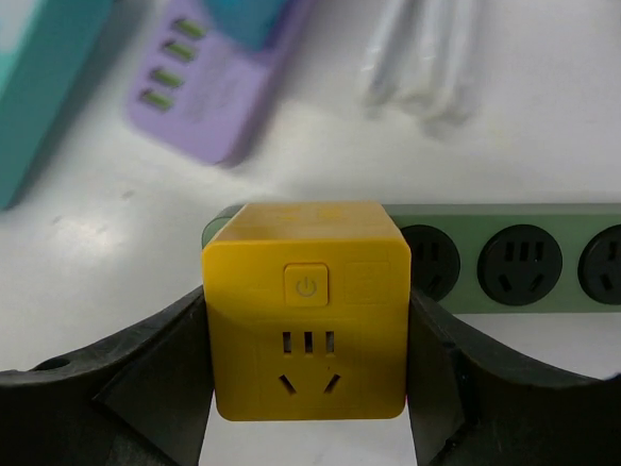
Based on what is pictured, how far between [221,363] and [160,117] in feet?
0.350

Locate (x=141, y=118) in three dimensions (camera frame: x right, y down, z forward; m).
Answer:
(-0.069, -0.047, 0.174)

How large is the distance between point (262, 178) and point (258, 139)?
0.018 m

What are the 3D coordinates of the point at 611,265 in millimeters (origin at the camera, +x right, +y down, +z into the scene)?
(133, 14, 178)

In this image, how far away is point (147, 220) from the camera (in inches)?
8.26

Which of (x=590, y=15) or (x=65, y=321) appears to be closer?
(x=590, y=15)

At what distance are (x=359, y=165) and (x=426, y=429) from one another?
13.0cm

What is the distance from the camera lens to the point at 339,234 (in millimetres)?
116

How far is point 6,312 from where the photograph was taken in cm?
21.9

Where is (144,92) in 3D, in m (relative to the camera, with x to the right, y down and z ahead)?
(-0.068, -0.057, 0.172)

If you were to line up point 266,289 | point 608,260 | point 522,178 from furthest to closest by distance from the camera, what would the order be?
point 522,178 > point 608,260 > point 266,289

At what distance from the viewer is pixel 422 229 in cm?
17.9

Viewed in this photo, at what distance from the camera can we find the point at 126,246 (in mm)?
212

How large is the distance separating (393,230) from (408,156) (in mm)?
92

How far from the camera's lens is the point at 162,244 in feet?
0.693

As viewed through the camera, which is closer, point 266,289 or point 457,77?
point 266,289

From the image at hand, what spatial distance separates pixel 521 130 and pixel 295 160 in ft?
0.363

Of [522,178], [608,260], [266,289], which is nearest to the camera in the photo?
[266,289]

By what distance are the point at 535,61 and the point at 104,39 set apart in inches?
7.99

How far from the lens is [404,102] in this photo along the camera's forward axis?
0.198 metres

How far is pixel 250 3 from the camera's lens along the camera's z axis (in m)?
0.125

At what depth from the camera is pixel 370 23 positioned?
0.193 metres

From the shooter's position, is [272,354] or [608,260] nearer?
[272,354]
